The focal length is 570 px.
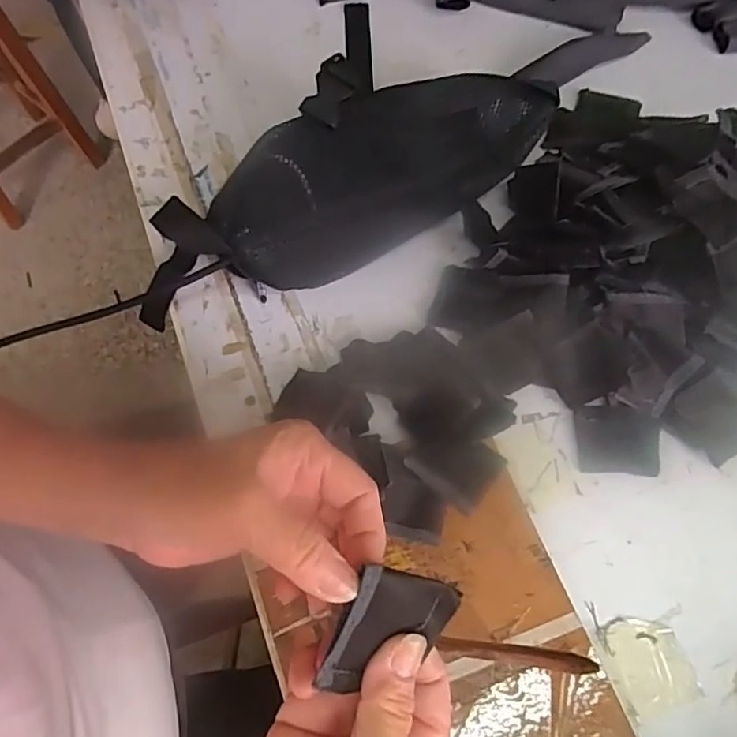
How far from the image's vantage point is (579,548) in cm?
38.4

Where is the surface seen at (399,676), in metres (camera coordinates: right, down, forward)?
(0.012, 0.120, 0.225)

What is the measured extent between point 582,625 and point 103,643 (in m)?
0.284

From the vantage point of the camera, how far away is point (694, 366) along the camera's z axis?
39.3 cm

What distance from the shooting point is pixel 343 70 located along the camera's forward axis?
0.410m

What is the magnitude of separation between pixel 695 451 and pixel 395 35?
1.592 feet

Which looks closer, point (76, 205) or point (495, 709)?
point (495, 709)

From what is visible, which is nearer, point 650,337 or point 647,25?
point 650,337

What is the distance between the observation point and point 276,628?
34.9 cm

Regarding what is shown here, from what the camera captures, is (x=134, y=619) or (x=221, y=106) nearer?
(x=134, y=619)

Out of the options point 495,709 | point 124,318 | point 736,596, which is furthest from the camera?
point 124,318

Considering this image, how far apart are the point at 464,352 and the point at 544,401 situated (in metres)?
0.067

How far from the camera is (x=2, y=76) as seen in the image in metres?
1.411

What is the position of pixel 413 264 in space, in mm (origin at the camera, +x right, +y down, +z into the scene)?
(35, -84, 466)

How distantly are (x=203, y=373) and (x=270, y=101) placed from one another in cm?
28.0

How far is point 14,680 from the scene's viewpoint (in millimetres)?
250

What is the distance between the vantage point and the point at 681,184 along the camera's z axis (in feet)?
1.296

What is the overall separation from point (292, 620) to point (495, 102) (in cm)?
39.3

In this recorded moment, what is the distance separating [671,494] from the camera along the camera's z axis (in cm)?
39.8

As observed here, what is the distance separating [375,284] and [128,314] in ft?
3.223

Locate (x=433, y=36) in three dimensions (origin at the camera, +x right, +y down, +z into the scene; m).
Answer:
(0.066, -0.340, 0.589)

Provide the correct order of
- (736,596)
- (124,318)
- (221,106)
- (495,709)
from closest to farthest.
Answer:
(495,709)
(736,596)
(221,106)
(124,318)

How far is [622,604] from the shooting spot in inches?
14.62
